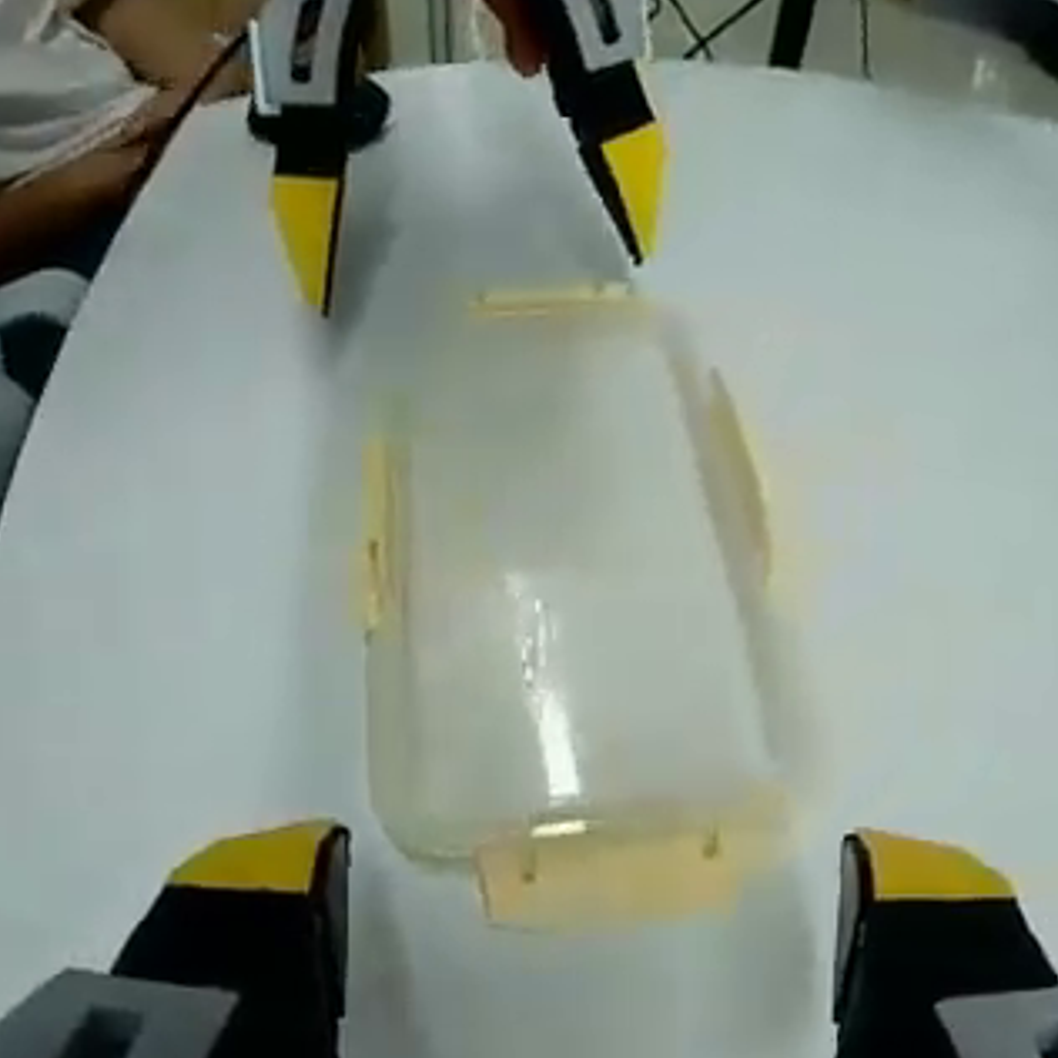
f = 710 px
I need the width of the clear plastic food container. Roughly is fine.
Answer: About 11 cm, judging by the image.
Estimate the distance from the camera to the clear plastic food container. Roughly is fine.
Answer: Around 18 cm.
